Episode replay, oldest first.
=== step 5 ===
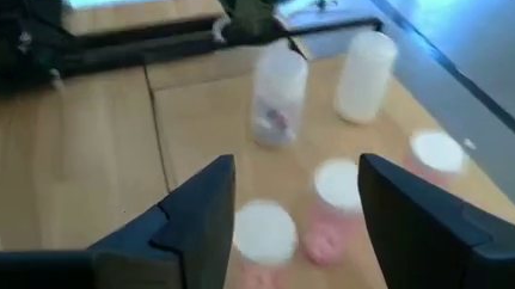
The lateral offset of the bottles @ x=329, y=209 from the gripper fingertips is 17 millimetres right.
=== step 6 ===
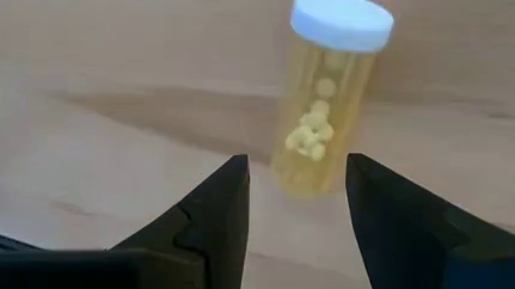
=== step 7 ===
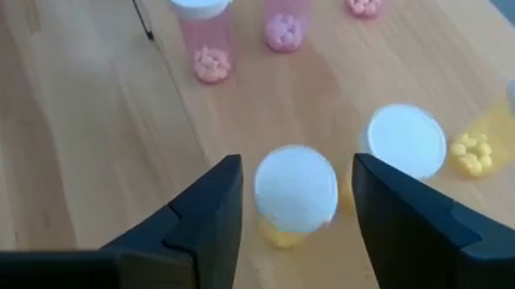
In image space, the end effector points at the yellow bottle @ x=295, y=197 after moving down.
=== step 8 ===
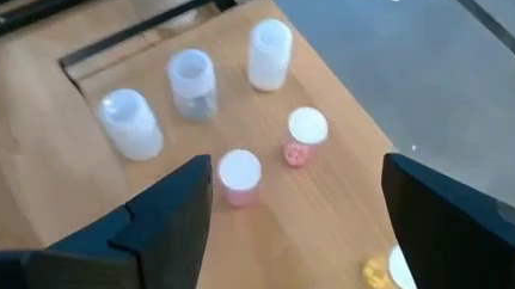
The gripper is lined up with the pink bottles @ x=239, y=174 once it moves 28 millimetres left and 71 millimetres down.
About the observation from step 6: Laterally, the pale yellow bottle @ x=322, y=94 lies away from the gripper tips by 7 millimetres right.
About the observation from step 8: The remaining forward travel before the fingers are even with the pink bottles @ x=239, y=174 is 116 millimetres.
